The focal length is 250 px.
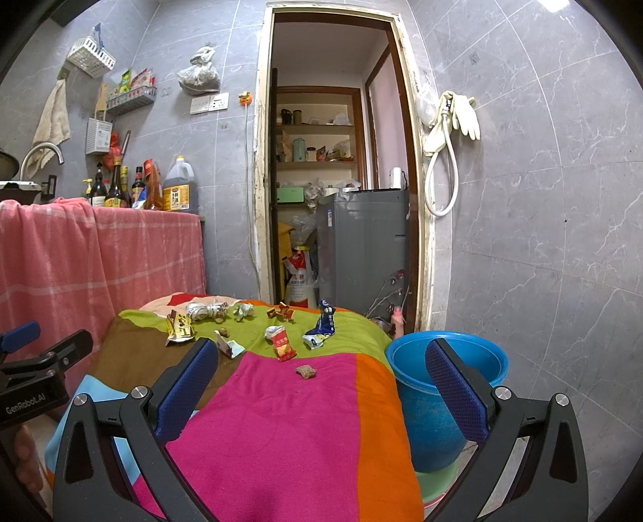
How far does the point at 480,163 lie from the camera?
0.735 metres

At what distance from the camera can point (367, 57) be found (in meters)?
1.615

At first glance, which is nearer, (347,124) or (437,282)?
(437,282)

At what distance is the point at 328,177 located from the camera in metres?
2.213

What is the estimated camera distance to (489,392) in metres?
0.061

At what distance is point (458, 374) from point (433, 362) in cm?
2.3

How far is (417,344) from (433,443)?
247mm

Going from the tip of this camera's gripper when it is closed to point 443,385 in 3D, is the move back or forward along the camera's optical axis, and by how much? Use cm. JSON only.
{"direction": "back", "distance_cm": 4.4}

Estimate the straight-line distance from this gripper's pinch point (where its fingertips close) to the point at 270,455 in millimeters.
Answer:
136

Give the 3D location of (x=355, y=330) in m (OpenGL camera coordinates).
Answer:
(0.071, -0.122, -0.465)

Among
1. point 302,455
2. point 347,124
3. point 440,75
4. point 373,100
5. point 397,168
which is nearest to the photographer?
point 302,455

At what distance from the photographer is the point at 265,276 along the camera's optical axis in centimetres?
96.2

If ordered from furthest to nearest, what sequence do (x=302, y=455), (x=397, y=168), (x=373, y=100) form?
1. (x=373, y=100)
2. (x=397, y=168)
3. (x=302, y=455)

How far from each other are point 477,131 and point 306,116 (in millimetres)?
1866

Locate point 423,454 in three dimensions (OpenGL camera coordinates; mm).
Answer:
(217, -388, -368)

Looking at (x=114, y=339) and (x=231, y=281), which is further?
(x=231, y=281)

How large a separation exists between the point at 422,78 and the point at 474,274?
3.180 ft

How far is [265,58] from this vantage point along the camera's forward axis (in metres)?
0.797

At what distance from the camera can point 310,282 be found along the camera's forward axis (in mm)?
1908

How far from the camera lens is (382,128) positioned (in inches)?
68.74

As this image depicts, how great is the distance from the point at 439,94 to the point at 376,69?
1.085 metres

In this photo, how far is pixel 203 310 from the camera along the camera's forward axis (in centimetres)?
44.8

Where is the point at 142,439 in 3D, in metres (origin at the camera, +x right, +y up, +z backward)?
(-0.048, -0.047, -0.041)

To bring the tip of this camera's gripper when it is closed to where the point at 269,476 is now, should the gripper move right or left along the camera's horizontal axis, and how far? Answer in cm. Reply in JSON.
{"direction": "left", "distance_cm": 4.1}

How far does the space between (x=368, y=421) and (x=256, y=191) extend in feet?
2.856

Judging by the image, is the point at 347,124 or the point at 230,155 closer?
the point at 230,155

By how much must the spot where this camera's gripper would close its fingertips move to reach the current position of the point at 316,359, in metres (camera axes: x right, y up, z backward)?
(-0.005, -0.100, -0.221)
